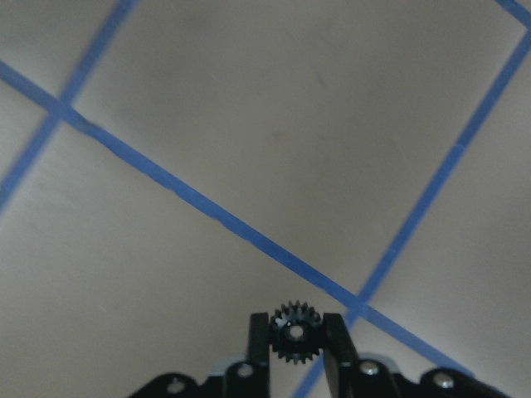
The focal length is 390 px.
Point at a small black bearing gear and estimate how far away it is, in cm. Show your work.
Location: (297, 339)
Edge pixels: (271, 334), (322, 329)
Size in the image = √((322 - 271)² + (334 - 329)²) = 51 px
Real size ≈ 1.9 cm
Distance from the camera = focal length × real size / size in the image = 390 × 1.9 / 51 = 14.5 cm
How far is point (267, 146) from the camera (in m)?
0.264
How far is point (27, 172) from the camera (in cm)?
25.1
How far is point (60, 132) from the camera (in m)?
0.251
